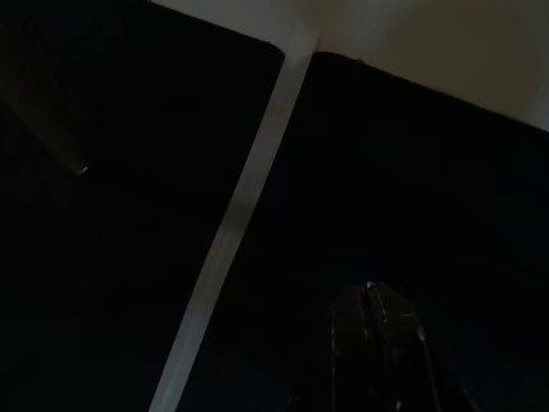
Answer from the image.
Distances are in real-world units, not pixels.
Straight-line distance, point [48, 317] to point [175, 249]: 18.8cm.
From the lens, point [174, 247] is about 68.6cm away.
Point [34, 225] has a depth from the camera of 71.8cm.
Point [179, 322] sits 66.8cm from the camera.
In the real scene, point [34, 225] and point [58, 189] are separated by 5.7cm, point to point.
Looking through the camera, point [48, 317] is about 69.4cm away.
